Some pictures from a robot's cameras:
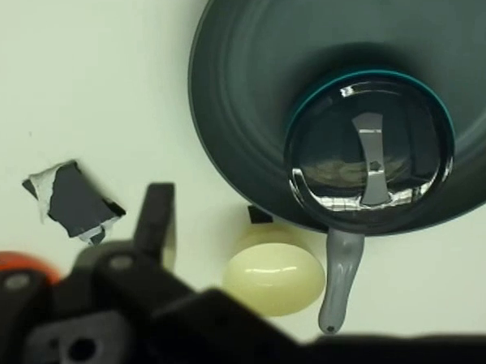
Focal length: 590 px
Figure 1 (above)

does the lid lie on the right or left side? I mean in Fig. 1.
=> right
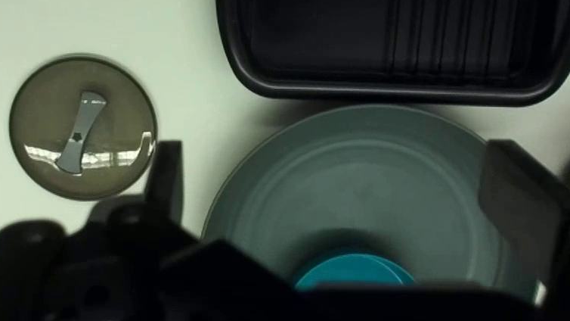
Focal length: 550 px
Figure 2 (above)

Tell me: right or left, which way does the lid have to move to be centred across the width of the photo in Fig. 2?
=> right
